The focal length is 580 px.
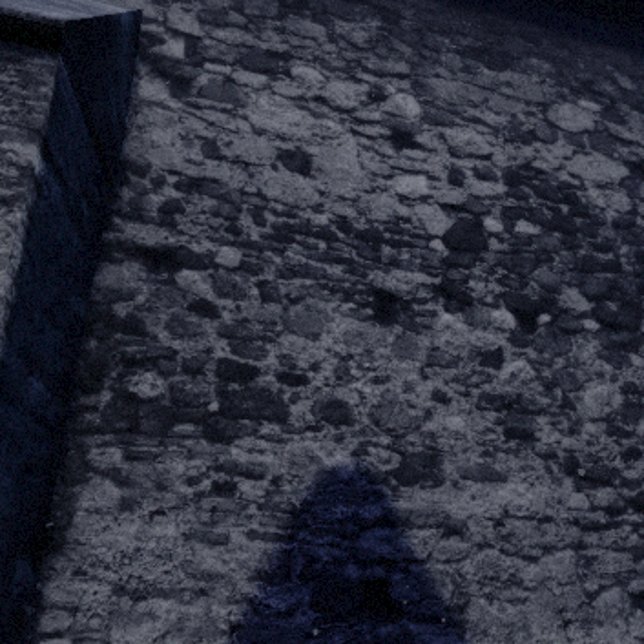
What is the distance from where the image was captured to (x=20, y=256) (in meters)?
2.24

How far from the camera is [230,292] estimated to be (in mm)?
3287

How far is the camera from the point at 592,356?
11.5 feet

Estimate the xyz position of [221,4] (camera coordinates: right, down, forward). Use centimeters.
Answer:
(-56, -186, 395)

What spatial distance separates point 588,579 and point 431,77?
10.8 feet

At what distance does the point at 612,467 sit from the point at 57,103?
10.8ft

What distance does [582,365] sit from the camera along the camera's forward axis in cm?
347

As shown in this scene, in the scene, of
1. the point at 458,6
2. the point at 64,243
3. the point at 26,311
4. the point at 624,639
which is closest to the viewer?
the point at 26,311

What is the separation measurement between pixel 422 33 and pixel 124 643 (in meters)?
4.02

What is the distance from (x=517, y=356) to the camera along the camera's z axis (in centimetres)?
342

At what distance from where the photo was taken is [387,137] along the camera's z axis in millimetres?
3815

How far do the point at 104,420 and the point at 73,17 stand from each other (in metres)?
1.69

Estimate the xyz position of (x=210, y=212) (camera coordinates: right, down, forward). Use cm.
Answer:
(-59, -57, 344)

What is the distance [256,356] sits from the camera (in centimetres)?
318

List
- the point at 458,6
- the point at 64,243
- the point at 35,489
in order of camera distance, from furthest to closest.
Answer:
the point at 458,6
the point at 64,243
the point at 35,489

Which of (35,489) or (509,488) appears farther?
(509,488)

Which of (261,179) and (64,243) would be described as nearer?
(64,243)

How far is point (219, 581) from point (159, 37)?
3.06 meters

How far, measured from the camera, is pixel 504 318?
3497 millimetres

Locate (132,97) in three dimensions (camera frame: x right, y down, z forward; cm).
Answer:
(-102, -120, 362)

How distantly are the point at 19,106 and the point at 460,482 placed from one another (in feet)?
8.39

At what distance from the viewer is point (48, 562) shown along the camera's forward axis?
2.68 m

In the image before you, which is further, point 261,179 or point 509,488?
point 261,179
